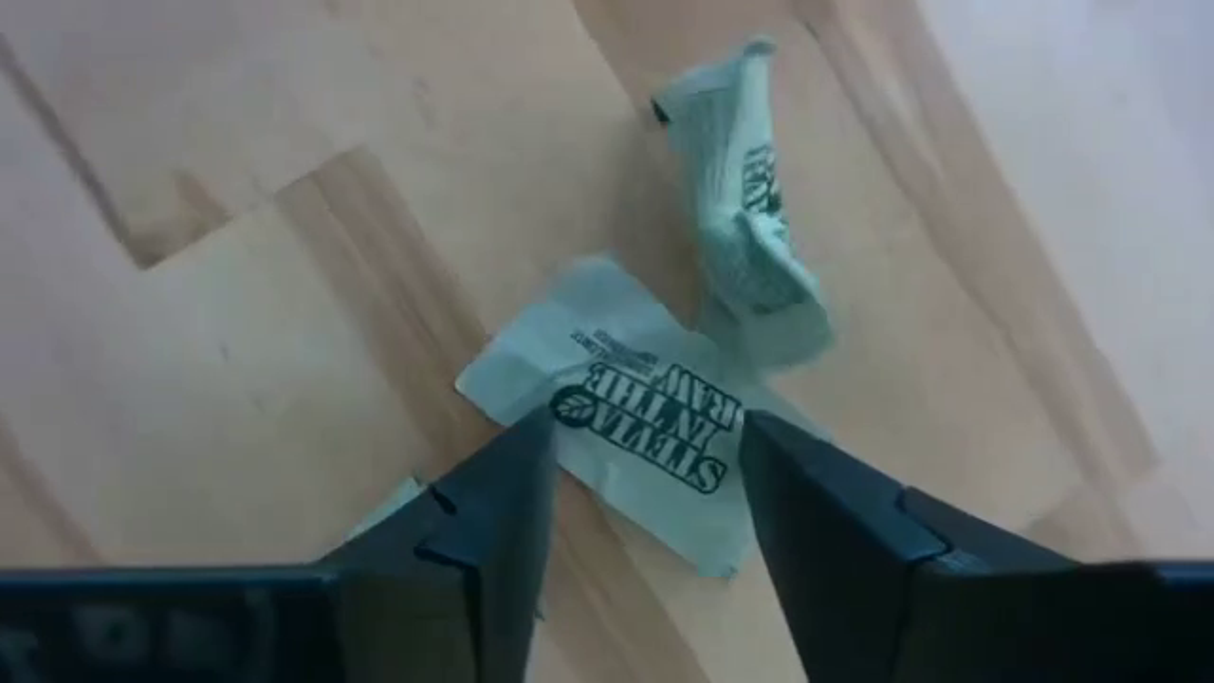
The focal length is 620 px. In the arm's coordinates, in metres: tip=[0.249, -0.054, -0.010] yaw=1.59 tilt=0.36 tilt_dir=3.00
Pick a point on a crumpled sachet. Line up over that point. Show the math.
Crumpled sachet: at (752, 205)
Going straight down, the gripper lands at: (662, 444)
Gap right in the image ≈ 0.013 m
Gap up in the image ≈ 0.041 m
Image right, in the arm's axes = (cos(yaw), sin(yaw)) = (cos(1.59), sin(1.59)) = (-0.019, 1.000)
Image up, in the arm's axes = (-sin(yaw), cos(yaw)) = (-1.000, -0.019)
Move = gap right × image right + gap up × image up = 0.013 × (-0.019, 1.000) + 0.041 × (-1.000, -0.019) = (-0.041, 0.012) m
New position = tip + move = (0.249, -0.054) + (-0.041, 0.012) = (0.208, -0.042) m
Length of the move = √((-0.041)² + 0.012²) = 0.043 m
Lined up before the move (within 0.02 m)? 0.043 ≥ 0.02, so no
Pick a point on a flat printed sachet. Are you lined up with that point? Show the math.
Flat printed sachet: at (630, 414)
Going straight down, the gripper lands at: (662, 444)
Gap right in the image ≈ -0.006 m
Gap up in the image ≈ 0.006 m
Image right, in the arm's axes = (cos(yaw), sin(yaw)) = (cos(1.59), sin(1.59)) = (-0.019, 1.000)
Image up, in the arm's axes = (-sin(yaw), cos(yaw)) = (-1.000, -0.019)
Move = gap right × image right + gap up × image up = -0.006 × (-0.019, 1.000) + 0.006 × (-1.000, -0.019) = (-0.006, -0.006) m
New position = tip + move = (0.249, -0.054) + (-0.006, -0.006) = (0.243, -0.060) m
Length of the move = √((-0.006)² + (-0.006)²) = 0.008 m
Lined up (within 0.02 m)? 0.008 < 0.02, so yes
